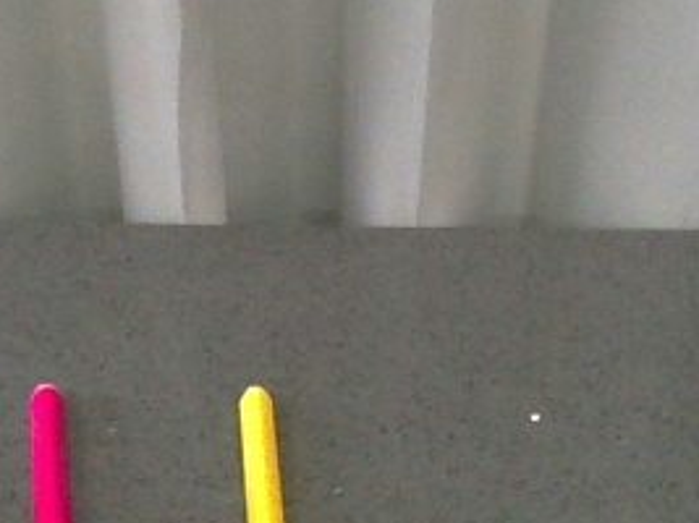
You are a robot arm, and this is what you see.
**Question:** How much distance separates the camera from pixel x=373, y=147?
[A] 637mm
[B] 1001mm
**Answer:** A

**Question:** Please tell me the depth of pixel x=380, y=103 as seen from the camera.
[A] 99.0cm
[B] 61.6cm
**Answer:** B

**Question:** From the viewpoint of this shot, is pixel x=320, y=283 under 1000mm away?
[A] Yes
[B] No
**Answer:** A

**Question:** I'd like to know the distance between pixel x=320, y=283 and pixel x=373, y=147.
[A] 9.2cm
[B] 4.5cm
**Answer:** A

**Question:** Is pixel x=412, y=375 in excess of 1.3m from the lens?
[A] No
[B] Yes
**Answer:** A

